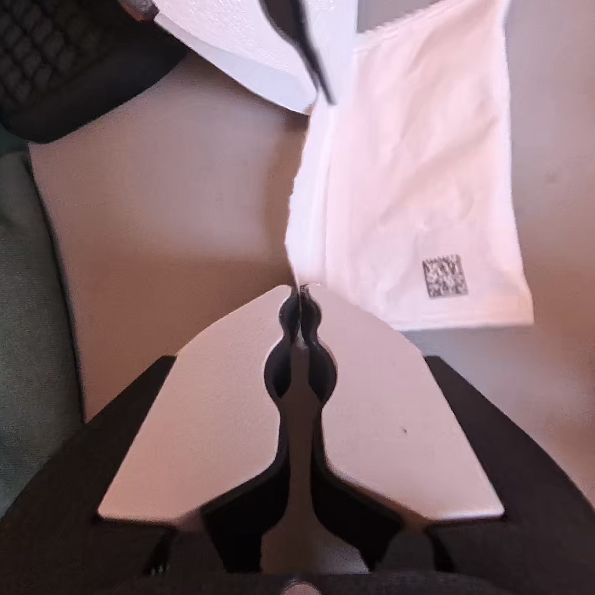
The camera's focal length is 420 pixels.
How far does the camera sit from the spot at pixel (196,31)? about 0.118 metres
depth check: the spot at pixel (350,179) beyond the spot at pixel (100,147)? nope
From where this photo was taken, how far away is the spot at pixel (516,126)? about 0.117 metres
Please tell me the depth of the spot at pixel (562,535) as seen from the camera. about 0.059 metres
